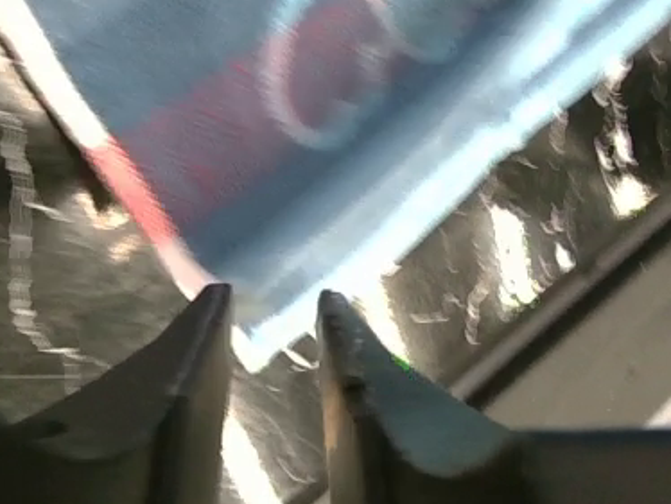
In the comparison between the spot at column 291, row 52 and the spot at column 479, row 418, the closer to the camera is the spot at column 479, row 418.
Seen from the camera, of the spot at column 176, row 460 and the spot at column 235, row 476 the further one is the spot at column 235, row 476.
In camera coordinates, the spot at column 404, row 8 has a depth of 0.219 m.
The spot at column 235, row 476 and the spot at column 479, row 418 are 0.181 m apart.
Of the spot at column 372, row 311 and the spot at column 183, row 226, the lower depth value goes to the spot at column 183, row 226.
